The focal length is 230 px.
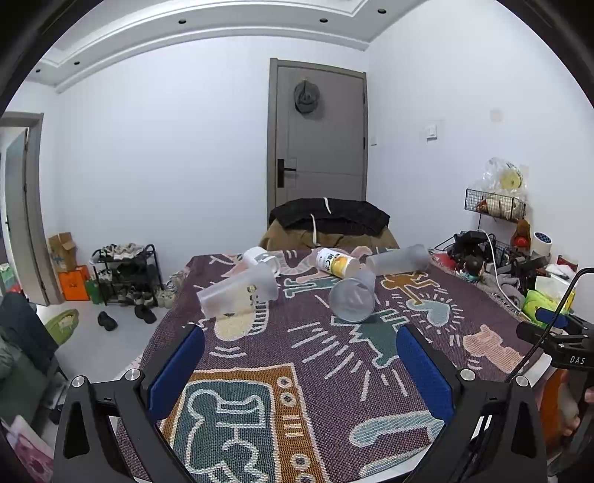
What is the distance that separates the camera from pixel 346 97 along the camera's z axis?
5.354 ft

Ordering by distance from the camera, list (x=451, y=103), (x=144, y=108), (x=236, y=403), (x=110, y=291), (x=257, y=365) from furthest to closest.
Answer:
(x=110, y=291)
(x=144, y=108)
(x=451, y=103)
(x=257, y=365)
(x=236, y=403)

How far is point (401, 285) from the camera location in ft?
1.802

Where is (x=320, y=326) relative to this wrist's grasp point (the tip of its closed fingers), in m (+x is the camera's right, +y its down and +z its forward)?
(0.040, 0.091, 0.272)

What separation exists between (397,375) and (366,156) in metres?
1.975

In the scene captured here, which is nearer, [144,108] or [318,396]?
[318,396]

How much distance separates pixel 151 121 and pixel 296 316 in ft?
6.471

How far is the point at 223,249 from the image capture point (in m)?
1.884

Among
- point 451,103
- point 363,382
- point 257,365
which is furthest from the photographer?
point 451,103

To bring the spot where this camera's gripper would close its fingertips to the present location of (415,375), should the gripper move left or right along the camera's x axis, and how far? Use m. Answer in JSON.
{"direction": "right", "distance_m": 0.054}

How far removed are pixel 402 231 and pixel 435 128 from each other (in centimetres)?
76.5

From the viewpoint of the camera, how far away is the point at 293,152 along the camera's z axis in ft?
5.659

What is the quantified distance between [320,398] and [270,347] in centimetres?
12.4

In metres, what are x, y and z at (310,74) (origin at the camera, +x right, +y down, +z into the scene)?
(0.097, -1.574, 1.490)

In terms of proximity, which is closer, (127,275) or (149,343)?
(149,343)

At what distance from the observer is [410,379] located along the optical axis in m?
0.269

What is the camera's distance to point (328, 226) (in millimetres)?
915

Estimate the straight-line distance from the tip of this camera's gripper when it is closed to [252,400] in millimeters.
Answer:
195

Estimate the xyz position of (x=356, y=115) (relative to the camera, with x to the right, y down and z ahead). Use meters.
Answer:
(0.515, -1.268, 1.709)

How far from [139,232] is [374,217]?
1872 millimetres

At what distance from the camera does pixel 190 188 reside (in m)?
1.646

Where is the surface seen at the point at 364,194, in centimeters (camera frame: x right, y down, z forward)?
(59.9, -57.8, 198.7)

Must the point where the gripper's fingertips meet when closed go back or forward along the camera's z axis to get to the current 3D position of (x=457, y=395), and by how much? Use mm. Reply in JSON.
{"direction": "back", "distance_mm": 75}

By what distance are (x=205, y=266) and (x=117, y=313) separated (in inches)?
66.01

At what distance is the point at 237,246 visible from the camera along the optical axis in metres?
1.905

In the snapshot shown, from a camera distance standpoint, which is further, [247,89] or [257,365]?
[247,89]

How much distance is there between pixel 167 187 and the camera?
159.1 cm
